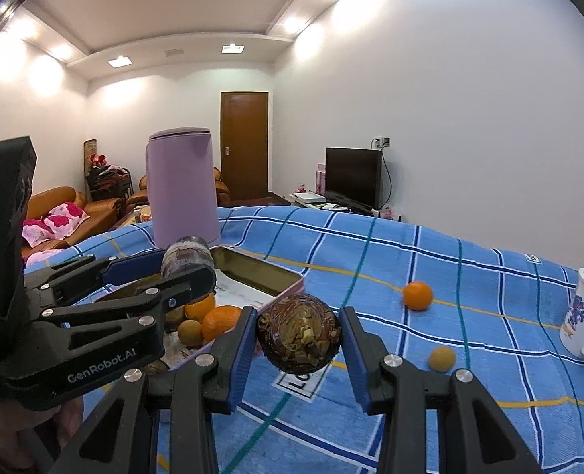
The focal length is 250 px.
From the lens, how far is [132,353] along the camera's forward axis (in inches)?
2.94

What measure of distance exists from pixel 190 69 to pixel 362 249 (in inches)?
186.29

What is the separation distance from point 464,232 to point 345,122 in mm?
1531

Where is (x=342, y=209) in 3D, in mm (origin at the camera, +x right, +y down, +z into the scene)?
(417, -231, 2014)

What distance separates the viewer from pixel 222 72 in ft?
11.929

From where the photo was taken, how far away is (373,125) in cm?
180.8

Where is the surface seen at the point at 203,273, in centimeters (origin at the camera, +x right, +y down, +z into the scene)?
(-5.6, 2.3, 14.8)

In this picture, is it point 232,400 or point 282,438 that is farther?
point 282,438

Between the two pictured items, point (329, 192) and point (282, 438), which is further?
point (329, 192)

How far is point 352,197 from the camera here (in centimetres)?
201.7

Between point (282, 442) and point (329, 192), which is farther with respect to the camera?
point (329, 192)

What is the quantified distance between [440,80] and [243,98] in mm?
3687

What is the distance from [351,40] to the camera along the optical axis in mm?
1789

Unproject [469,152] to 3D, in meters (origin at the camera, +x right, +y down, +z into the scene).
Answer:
(0.992, -0.493, 1.067)

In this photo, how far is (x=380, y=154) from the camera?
5.373ft

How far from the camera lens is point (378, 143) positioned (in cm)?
176.4

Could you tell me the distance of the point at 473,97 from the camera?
931mm

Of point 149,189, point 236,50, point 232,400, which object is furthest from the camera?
point 236,50

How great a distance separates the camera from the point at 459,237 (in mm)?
1220

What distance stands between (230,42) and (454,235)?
3995 mm

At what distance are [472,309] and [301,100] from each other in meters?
3.344

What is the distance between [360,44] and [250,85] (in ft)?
9.174

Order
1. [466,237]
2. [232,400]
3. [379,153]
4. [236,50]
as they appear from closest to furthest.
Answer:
[232,400] < [466,237] < [379,153] < [236,50]
